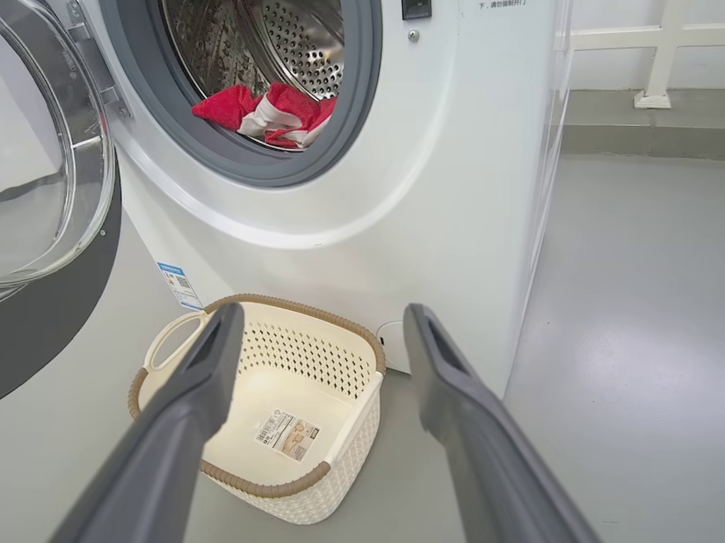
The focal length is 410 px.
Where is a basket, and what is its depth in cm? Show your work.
Position in the image: (352, 341)
Opposite edges: (219, 485), (304, 304)
Size in the image = sqrt((304 - 219)**2 + (485 - 304)**2) = 200 px
Physical size ~ 24.0 cm
Distance = focal length * physical size / size in the image = 410 * 24.0 / 200 = 49.2 cm
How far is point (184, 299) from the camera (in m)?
0.790
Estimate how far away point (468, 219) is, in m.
0.368
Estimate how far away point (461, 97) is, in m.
0.308
